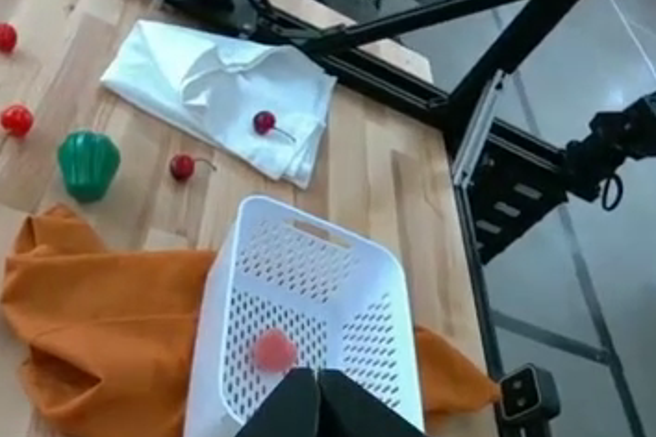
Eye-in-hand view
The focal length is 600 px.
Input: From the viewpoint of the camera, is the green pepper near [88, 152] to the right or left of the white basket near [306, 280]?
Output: Left.
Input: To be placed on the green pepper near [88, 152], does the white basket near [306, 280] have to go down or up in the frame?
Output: Up.
